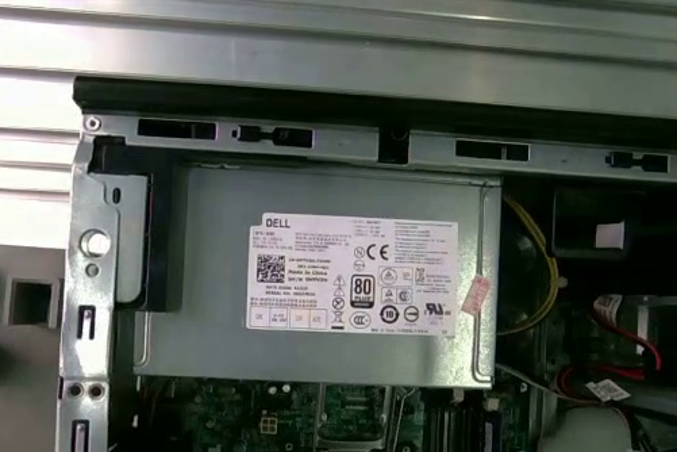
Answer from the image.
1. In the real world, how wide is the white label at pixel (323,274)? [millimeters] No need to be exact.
42 mm
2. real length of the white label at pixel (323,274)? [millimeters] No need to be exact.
77 mm
